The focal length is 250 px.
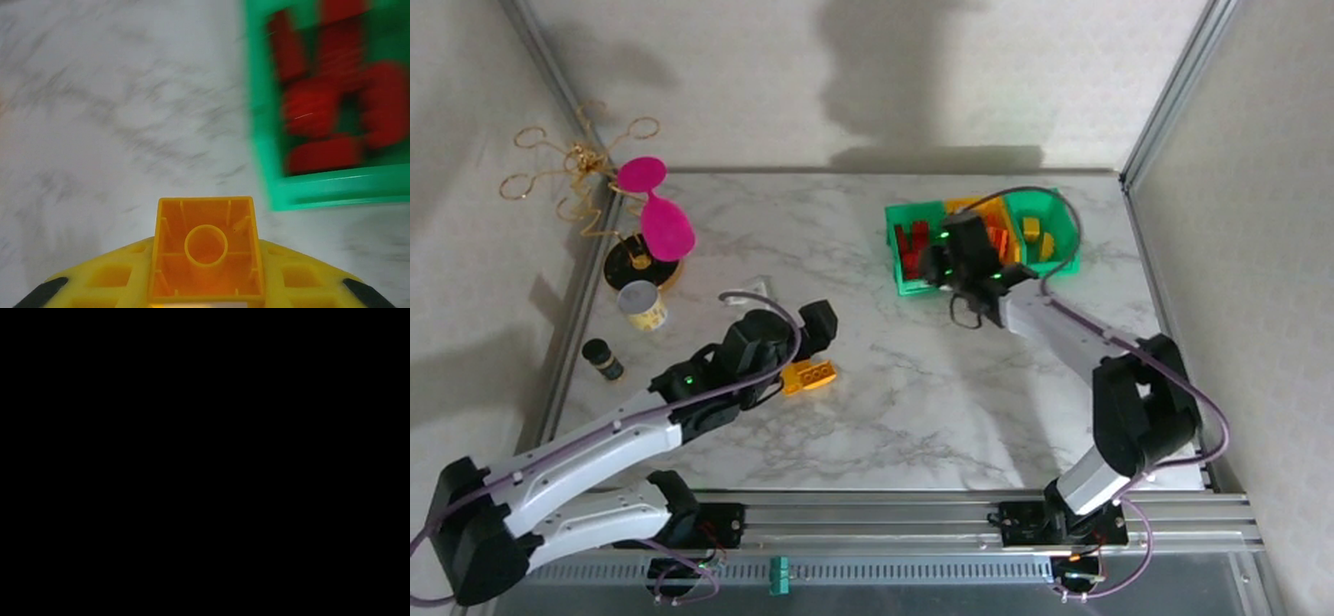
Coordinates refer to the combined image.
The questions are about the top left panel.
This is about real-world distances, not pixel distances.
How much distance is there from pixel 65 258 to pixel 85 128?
0.506 feet

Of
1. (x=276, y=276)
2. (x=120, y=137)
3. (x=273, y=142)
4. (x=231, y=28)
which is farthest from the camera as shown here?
(x=120, y=137)

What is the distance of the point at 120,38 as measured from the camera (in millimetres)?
335

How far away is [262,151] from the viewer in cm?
15.2

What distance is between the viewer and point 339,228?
187mm

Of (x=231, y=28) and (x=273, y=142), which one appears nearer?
(x=273, y=142)

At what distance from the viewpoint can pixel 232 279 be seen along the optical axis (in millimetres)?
80

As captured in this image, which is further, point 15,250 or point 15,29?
point 15,29

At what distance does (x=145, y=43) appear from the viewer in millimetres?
314

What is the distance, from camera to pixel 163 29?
309mm

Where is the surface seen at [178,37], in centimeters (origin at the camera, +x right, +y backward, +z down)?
(-3.1, -29.6, -14.0)

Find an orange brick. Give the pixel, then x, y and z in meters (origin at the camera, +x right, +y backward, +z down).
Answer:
[205,244], at (0.000, -0.084, 0.029)

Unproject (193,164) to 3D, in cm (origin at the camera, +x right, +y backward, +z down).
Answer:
(-1.1, -24.7, 0.8)

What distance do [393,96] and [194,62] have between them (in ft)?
0.621

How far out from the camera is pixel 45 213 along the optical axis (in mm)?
307

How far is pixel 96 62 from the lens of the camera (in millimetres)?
342

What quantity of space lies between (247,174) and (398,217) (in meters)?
0.114

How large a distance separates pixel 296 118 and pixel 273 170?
44 millimetres
